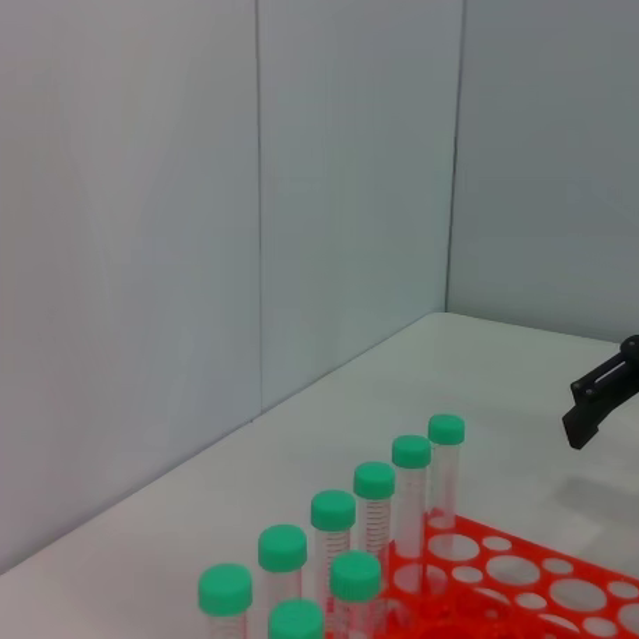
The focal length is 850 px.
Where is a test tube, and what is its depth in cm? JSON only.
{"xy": [226, 583], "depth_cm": 32.6}
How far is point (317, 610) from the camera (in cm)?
31.3
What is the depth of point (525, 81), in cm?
93.7
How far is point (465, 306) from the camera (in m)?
1.036
